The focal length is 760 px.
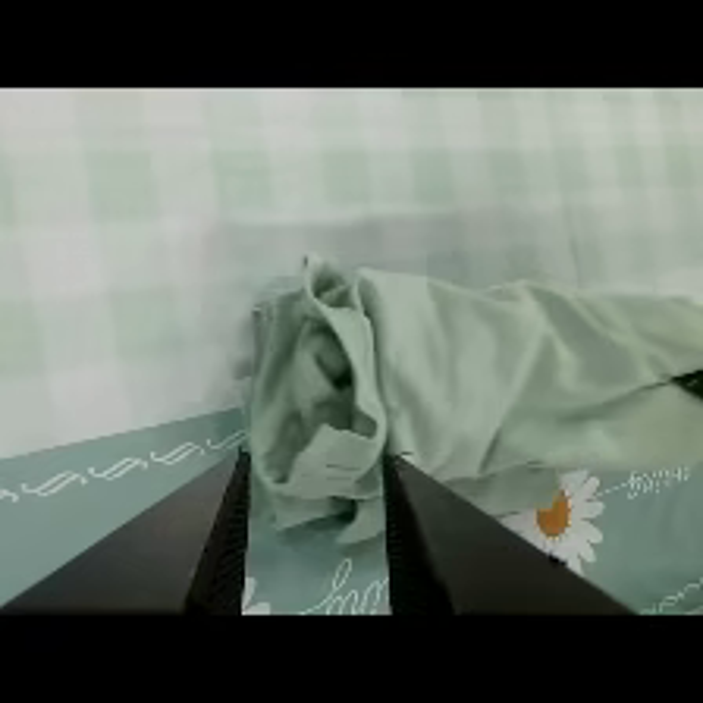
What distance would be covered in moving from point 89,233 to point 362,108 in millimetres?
213

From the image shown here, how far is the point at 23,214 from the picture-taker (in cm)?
39.1

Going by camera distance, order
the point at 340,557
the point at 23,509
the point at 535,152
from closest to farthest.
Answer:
1. the point at 23,509
2. the point at 340,557
3. the point at 535,152

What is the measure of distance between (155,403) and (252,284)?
0.095 m

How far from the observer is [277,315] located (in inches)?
16.79

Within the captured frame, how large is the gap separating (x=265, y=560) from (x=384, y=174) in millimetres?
269

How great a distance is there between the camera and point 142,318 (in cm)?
41.9

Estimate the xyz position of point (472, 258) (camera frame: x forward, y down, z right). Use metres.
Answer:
(0.555, -0.077, 0.107)

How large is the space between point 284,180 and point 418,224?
109 millimetres

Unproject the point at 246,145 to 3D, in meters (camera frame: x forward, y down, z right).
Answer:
(0.464, -0.134, -0.050)

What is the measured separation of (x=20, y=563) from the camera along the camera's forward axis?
1.222 feet

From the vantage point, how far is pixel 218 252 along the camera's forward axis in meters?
0.448

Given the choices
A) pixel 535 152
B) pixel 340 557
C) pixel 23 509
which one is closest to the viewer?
pixel 23 509

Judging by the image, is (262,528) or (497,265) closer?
(262,528)

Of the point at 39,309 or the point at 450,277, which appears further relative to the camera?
the point at 450,277

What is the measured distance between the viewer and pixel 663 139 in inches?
27.43

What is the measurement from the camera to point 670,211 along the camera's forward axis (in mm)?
691

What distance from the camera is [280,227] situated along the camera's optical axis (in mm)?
472

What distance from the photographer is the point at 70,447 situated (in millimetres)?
391

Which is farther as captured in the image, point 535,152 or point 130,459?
point 535,152

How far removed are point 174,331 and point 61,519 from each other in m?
0.118

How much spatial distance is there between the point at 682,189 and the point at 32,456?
617 mm

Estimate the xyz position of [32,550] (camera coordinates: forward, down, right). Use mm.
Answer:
(376, 94, -147)
